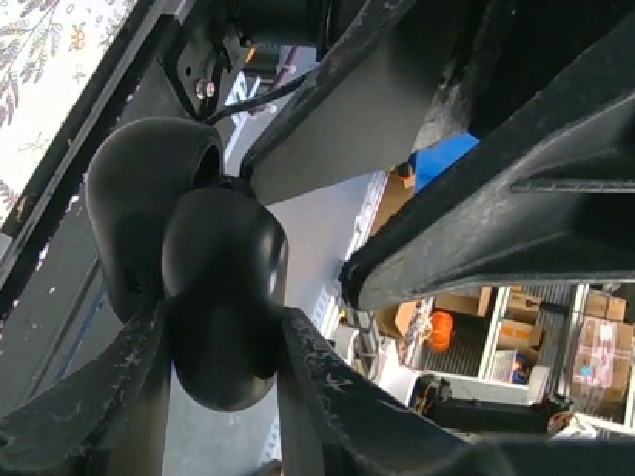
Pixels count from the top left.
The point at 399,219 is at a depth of 5 in.
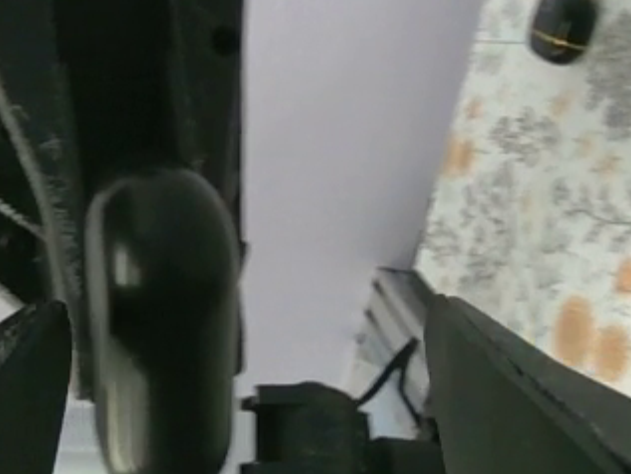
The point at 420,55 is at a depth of 31 in.
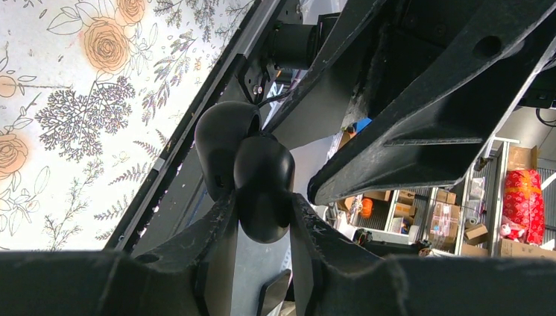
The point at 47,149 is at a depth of 9 in.
